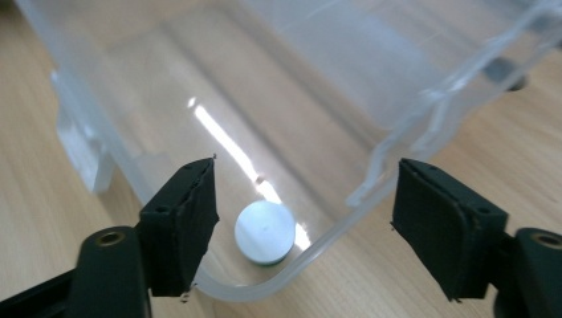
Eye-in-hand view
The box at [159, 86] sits 30 centimeters from the camera.
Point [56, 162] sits 26 centimeters from the camera.
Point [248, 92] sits 30 centimeters from the camera.
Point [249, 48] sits 33 centimeters from the camera.
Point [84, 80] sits 30 centimeters from the camera.
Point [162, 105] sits 29 centimeters from the camera.
